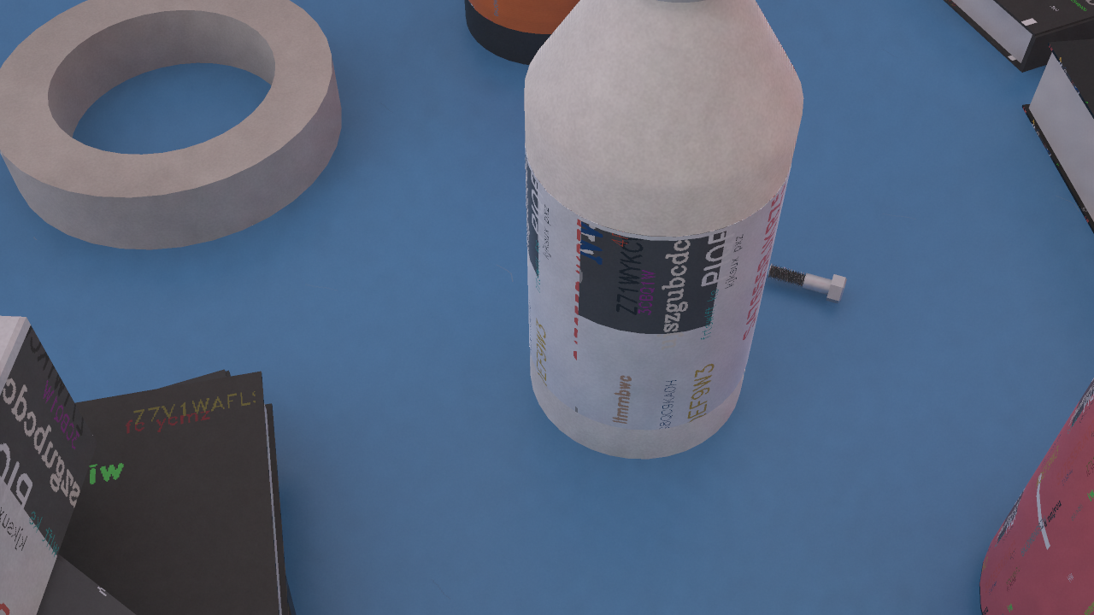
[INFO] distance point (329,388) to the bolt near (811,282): 0.151 m
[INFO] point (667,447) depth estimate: 0.320 m
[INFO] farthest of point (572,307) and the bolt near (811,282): the bolt near (811,282)
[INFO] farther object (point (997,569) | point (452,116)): point (452,116)
